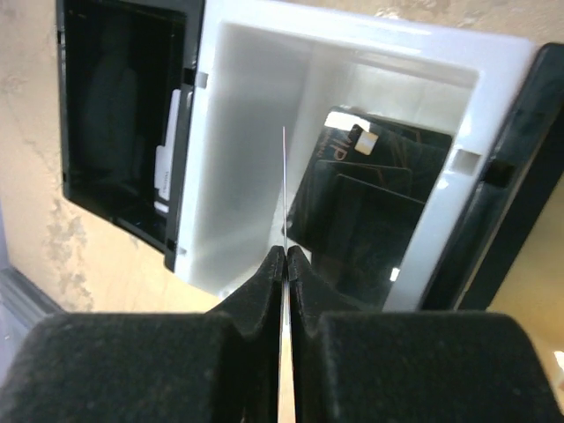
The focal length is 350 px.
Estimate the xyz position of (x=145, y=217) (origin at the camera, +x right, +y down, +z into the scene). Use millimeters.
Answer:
(-115, 1, 278)

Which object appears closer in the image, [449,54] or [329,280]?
[449,54]

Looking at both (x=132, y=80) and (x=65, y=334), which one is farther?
(x=132, y=80)

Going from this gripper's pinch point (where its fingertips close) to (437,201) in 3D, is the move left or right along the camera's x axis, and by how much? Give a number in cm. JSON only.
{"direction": "right", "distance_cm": 4.9}

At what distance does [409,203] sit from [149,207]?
21.1 cm

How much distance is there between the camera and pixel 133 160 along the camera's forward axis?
0.887 feet

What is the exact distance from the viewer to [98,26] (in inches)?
8.31

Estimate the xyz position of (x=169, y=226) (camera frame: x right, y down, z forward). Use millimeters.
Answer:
(-64, 6, 186)

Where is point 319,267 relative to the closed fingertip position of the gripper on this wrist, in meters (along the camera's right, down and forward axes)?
(0.021, 0.016, 0.065)

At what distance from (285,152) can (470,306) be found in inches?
5.19

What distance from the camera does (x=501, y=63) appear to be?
0.093 m

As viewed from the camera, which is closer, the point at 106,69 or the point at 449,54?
the point at 449,54

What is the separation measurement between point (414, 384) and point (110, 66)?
0.262 metres

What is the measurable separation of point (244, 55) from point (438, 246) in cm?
11.3

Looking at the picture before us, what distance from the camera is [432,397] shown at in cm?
3.0

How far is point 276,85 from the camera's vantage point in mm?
175

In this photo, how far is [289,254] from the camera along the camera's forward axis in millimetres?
137

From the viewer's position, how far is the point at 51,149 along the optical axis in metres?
0.405

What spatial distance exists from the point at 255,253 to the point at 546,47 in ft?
0.608

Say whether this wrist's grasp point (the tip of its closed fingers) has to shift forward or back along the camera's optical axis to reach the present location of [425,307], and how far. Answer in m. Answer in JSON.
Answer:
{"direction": "back", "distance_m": 0.028}

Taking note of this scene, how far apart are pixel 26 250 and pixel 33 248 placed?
2.6 cm

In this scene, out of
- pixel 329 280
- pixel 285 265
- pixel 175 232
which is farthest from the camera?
pixel 329 280

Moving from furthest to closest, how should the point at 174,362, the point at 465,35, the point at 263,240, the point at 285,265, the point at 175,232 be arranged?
the point at 263,240, the point at 175,232, the point at 285,265, the point at 465,35, the point at 174,362

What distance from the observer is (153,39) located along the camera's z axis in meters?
0.240

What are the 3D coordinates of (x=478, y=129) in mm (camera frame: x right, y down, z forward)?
(55, -25, 99)

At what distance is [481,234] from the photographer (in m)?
0.106

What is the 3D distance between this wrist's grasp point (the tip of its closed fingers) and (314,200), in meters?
0.063
